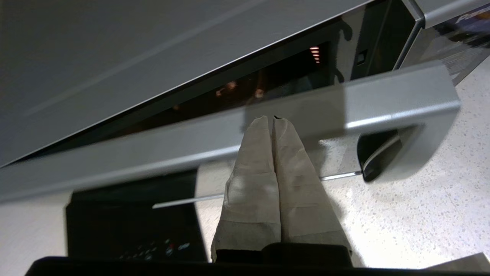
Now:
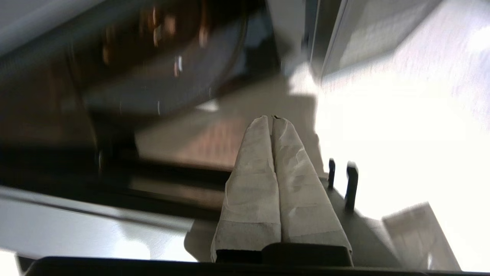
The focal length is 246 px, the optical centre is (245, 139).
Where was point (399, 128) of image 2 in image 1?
[446, 183]
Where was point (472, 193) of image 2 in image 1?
out of view
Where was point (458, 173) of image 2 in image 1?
out of view
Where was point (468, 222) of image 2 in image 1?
out of view
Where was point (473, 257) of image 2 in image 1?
out of view
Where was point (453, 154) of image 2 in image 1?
out of view
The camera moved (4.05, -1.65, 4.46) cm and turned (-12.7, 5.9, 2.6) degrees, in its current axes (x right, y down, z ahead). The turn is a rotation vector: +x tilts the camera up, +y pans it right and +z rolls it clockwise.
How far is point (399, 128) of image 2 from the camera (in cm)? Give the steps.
In image 1: (446, 183)
Lens distortion: small
With the camera's turn undone = (446, 183) rotated by (12.7, -5.9, -2.6) degrees = (406, 119)
Disparity in y = 119 - 128 = -9 px, too small to triangulate
Depth by eye ≈ 35.2 cm
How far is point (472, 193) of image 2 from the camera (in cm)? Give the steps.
In image 1: out of view, so can't triangulate
Depth by eye ≈ 33.3 cm
